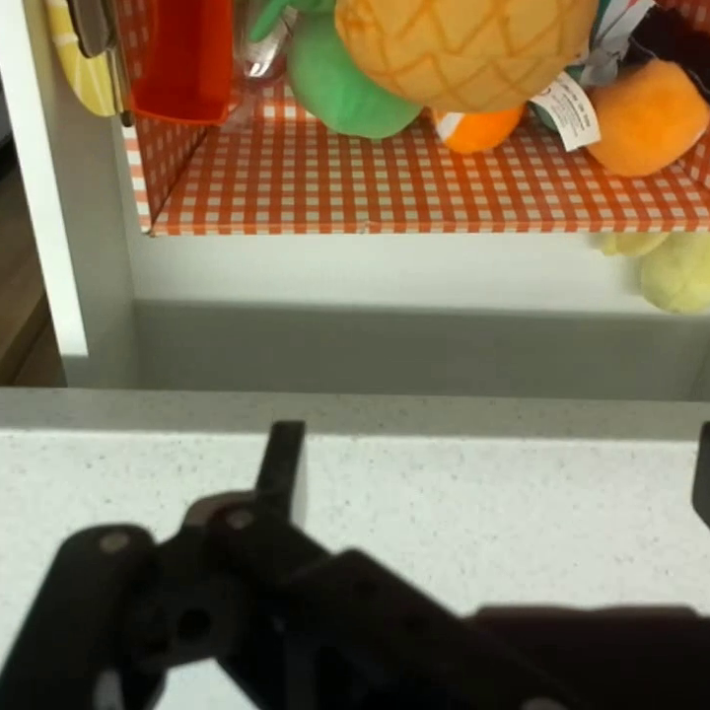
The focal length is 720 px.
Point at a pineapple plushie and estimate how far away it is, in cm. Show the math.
Location: (463, 55)
Edges: (351, 56), (583, 56)
Apparent span = 583 − 351 = 232 px
Physical span ≈ 8.5 cm
Distance = focal length × physical span / apparent span = 720 × 8.5 / 232 = 26.4 cm
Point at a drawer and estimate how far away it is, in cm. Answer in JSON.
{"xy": [385, 314], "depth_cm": 44.8}
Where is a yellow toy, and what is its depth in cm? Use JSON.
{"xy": [691, 269], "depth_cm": 39.1}
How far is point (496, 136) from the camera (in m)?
0.33
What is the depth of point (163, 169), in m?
0.31
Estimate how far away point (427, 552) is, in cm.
33.3
